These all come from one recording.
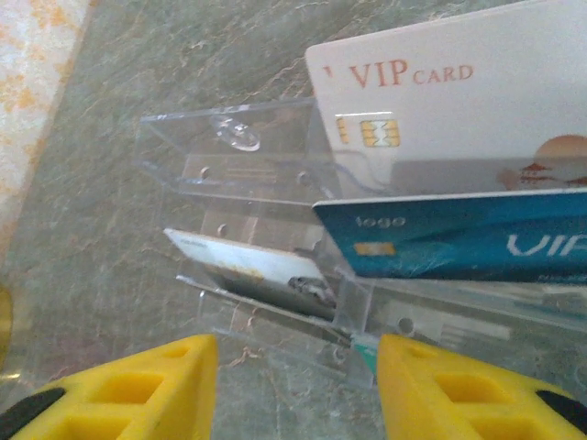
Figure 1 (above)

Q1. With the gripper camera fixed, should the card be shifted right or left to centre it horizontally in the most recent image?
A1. left

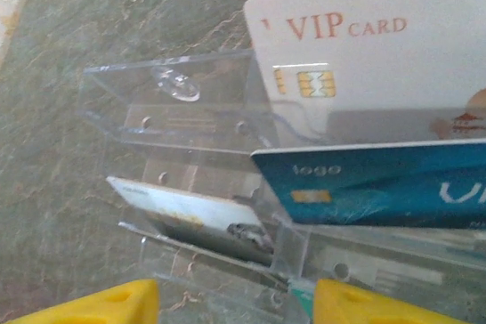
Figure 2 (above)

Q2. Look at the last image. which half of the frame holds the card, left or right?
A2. right

